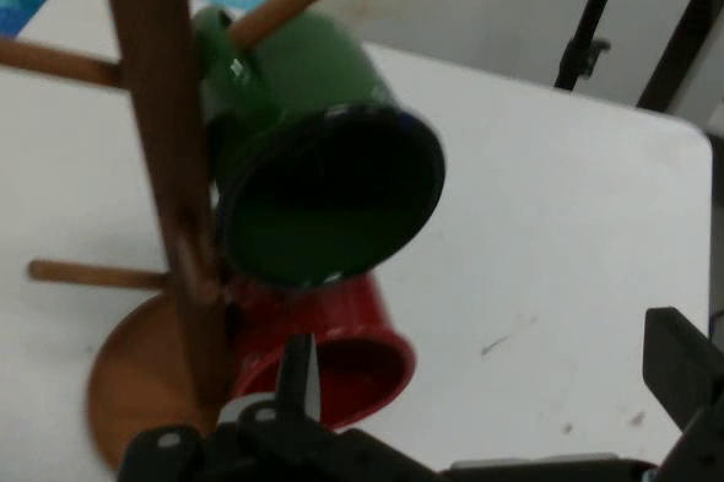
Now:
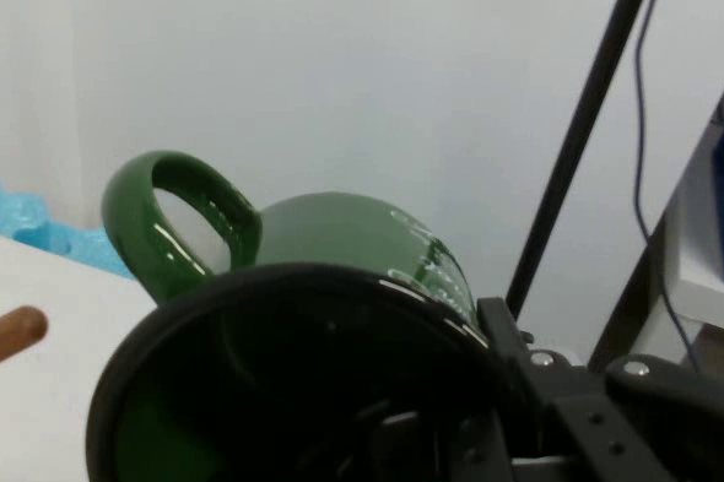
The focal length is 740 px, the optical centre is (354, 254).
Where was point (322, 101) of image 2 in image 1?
out of view
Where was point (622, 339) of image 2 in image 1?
[680, 56]
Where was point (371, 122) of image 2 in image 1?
out of view
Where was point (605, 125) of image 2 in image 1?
out of view
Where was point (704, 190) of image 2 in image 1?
out of view
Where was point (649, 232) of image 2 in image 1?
out of view
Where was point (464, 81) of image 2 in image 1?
out of view
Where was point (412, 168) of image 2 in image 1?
out of view
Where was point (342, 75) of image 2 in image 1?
out of view
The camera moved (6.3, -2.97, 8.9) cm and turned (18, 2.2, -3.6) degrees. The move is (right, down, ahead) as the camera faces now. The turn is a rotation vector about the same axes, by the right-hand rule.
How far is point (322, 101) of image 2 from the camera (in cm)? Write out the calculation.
In image 1: out of view, so can't triangulate
Depth ≈ 91.2 cm
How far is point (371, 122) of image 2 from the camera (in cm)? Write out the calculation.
In image 1: out of view, so can't triangulate
Depth ≈ 91.4 cm
